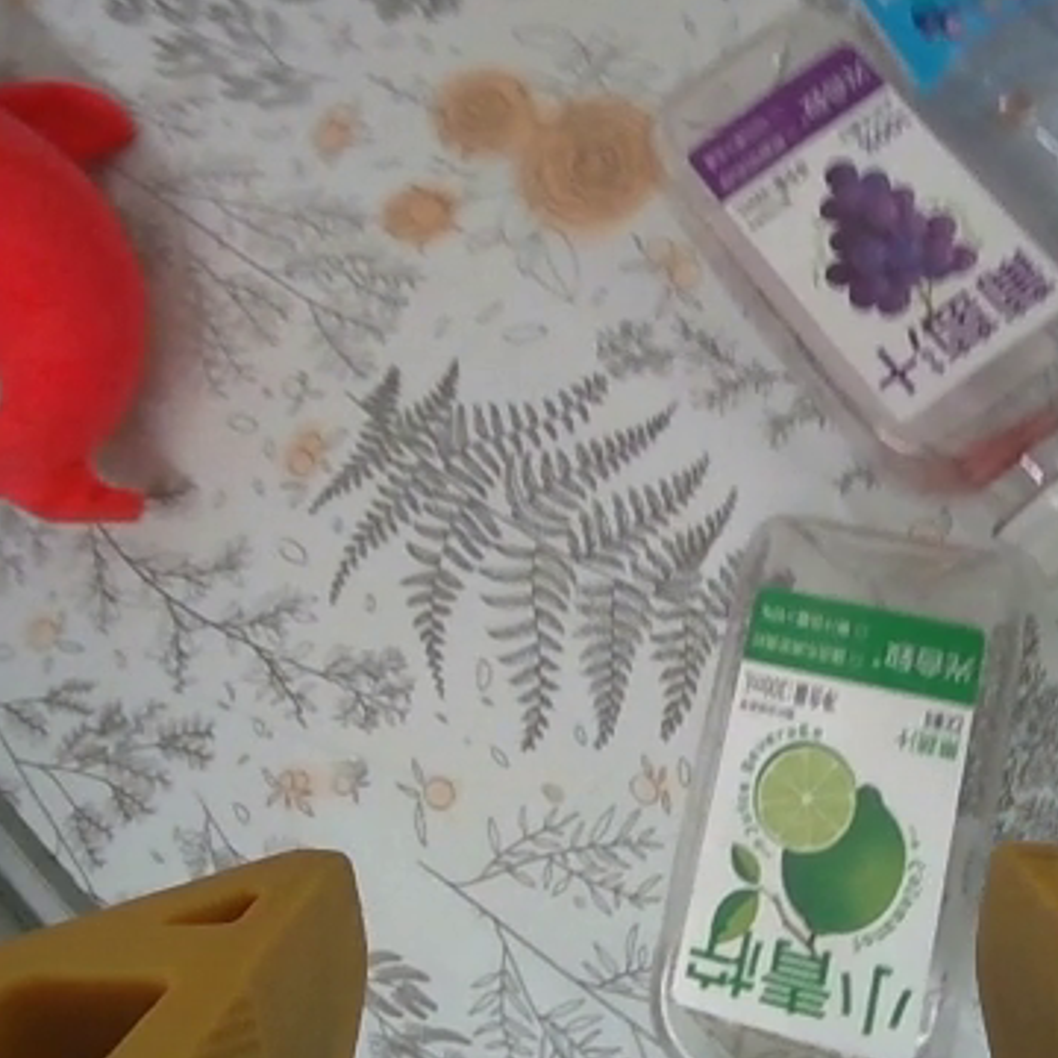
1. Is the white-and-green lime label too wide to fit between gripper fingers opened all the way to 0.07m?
no
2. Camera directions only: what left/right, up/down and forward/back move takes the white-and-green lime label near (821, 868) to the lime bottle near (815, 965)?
0.002m to the left, 0.019m down, 0.005m back
